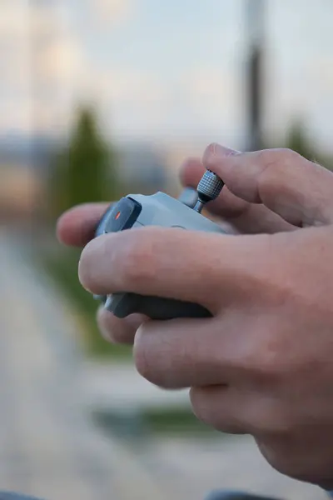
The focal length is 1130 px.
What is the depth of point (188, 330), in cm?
33.7
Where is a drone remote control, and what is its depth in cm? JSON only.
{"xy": [165, 218], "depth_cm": 35.8}
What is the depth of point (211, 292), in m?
0.33
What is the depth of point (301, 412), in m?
0.34
